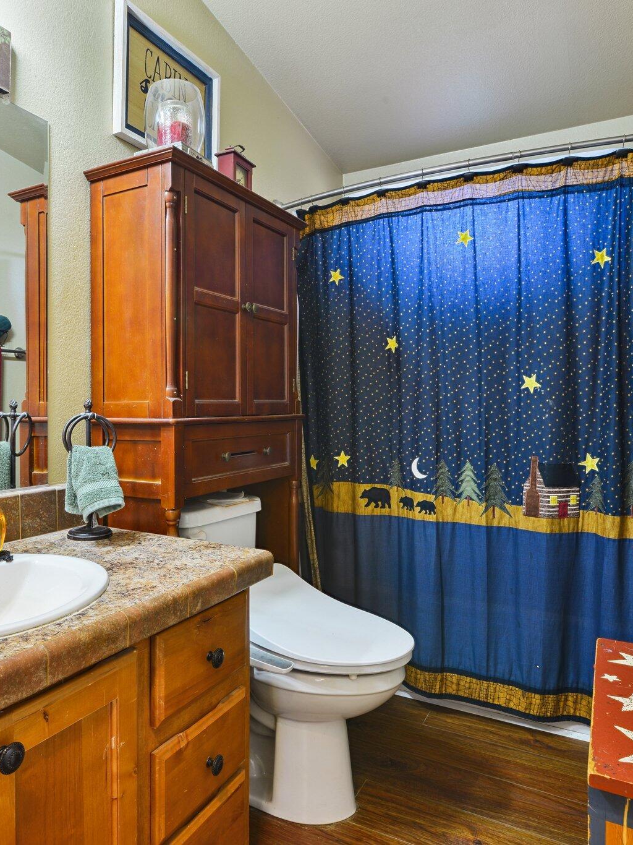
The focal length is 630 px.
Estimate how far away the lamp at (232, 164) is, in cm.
188.1
